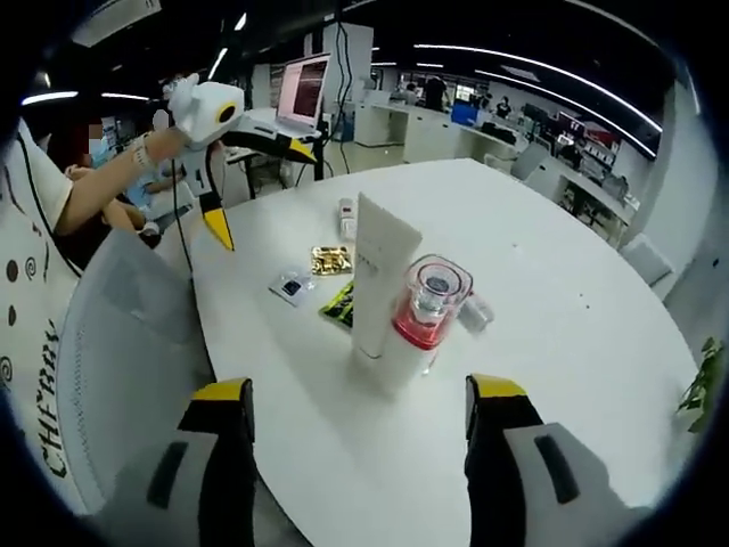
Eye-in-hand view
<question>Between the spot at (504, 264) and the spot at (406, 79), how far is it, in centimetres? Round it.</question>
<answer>It comes to 546 centimetres.</answer>
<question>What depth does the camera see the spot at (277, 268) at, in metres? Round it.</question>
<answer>About 0.38 metres.</answer>
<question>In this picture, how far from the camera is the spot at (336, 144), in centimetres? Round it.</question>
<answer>Roughly 344 centimetres.</answer>
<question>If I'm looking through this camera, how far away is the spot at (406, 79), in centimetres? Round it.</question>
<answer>Maybe 387 centimetres.</answer>
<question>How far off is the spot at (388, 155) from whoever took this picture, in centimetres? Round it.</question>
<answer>It's about 306 centimetres away.</answer>
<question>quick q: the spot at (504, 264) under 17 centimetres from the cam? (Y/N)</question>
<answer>N.</answer>
